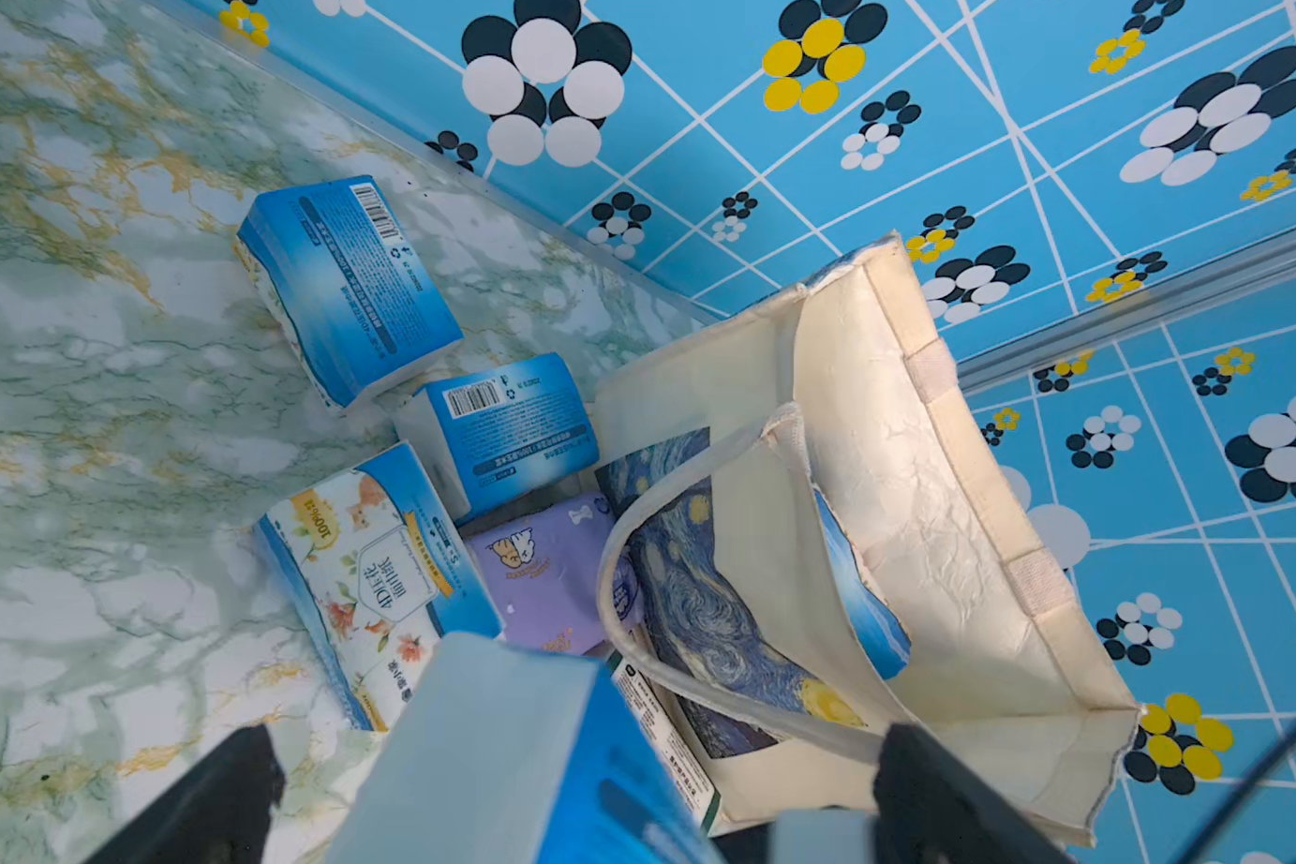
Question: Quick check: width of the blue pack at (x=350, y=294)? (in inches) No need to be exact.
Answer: 4 inches

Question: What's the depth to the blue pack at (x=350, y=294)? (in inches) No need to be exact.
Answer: 16 inches

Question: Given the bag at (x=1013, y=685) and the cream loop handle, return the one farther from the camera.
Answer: the bag

